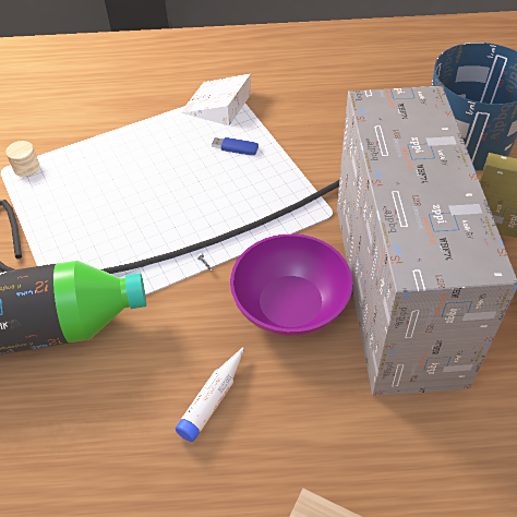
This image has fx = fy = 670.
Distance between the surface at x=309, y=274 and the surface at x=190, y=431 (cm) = 18.9
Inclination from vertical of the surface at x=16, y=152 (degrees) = 89
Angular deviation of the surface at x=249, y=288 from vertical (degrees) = 44
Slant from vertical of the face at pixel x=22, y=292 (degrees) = 76
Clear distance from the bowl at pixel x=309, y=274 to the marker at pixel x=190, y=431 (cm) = 2.2
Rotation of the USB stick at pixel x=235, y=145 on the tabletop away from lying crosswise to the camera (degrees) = 15
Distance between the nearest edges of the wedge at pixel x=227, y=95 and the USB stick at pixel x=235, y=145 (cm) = 2.7
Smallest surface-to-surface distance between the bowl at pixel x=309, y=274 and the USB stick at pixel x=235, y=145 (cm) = 14.8
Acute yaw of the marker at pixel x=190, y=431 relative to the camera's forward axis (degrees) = 32
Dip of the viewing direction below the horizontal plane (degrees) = 51
